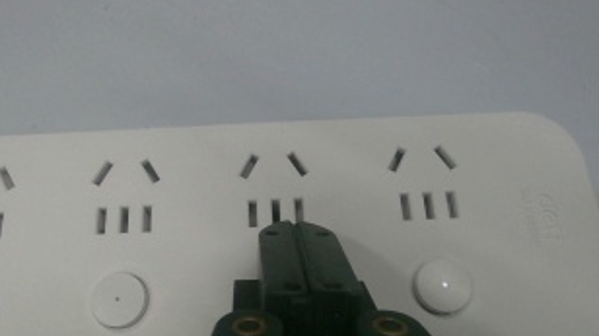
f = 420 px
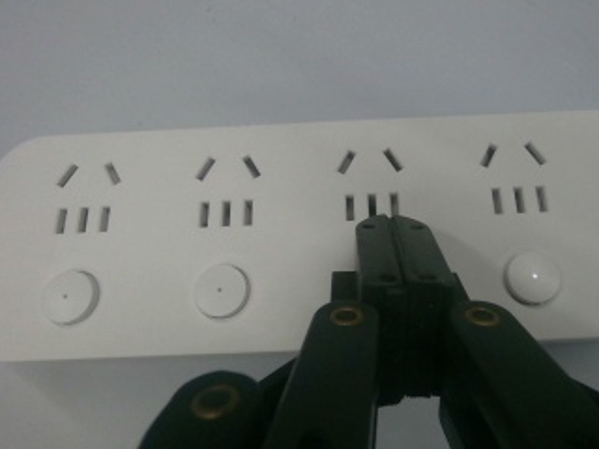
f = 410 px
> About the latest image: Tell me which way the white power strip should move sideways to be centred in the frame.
right
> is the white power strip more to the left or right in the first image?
left
